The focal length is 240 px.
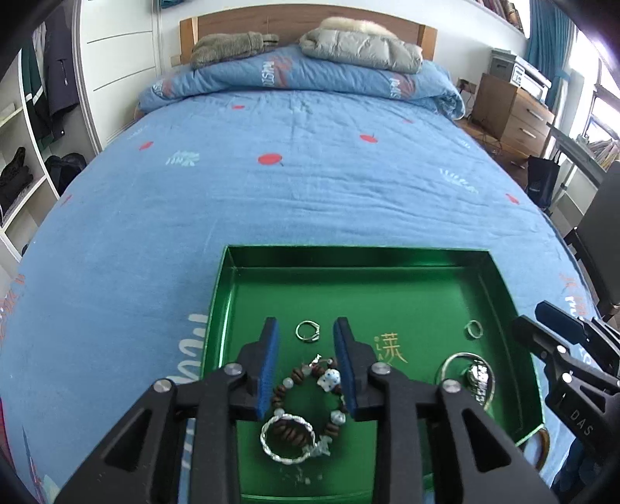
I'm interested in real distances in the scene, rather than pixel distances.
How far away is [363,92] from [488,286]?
0.945m

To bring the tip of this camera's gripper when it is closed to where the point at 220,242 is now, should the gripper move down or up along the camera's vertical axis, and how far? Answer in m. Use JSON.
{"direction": "up", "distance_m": 0.056}

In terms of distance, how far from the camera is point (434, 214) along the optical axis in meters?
0.321

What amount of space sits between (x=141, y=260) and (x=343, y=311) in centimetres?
23.8

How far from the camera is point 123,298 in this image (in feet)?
0.666

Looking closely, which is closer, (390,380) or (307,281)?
(390,380)

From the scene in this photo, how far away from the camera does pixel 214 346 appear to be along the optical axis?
166 millimetres

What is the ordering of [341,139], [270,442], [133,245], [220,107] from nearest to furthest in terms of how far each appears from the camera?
[270,442] < [133,245] < [341,139] < [220,107]

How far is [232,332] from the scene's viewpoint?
19.2 centimetres

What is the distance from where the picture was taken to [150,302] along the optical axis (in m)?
0.204

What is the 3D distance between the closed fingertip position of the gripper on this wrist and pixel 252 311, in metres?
0.091

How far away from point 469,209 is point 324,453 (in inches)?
16.37

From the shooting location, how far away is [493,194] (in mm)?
397

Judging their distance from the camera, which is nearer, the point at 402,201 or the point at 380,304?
the point at 380,304

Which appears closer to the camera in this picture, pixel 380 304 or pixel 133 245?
pixel 380 304

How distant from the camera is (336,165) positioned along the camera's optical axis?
0.382 meters

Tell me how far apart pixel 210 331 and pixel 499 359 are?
0.280 metres

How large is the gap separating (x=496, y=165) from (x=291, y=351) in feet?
2.783

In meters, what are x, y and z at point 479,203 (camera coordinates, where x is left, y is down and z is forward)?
(-0.331, -0.110, 0.360)

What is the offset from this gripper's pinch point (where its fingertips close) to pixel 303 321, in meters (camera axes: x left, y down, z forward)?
(0.002, 0.017, 0.069)

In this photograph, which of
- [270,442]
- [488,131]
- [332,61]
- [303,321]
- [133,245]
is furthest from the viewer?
[488,131]

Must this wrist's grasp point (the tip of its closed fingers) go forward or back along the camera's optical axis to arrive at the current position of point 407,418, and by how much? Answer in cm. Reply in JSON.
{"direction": "back", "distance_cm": 7.8}

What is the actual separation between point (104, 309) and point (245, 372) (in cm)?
23.7

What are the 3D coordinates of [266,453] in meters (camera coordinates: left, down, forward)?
(0.029, 0.138, 0.127)

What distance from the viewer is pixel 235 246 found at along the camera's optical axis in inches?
8.34

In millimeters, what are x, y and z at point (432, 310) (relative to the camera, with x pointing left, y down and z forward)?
(-126, 49, 212)

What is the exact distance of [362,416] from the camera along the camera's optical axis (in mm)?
66
